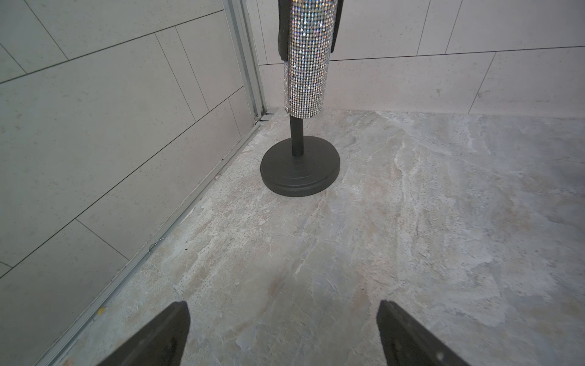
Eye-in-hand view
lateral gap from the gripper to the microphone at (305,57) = 1.6 cm to the right
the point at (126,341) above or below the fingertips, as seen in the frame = below
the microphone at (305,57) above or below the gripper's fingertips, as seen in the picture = above
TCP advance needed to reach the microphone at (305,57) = 11.9 cm
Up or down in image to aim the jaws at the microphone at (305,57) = up
